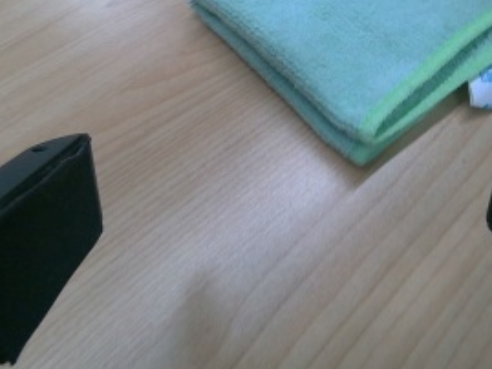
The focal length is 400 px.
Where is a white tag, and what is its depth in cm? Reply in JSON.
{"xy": [487, 86], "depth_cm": 16.7}
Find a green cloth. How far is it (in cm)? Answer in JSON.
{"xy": [366, 21], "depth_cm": 17.0}
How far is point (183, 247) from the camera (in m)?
0.150
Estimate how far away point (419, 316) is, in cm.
13.6
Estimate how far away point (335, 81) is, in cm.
15.7
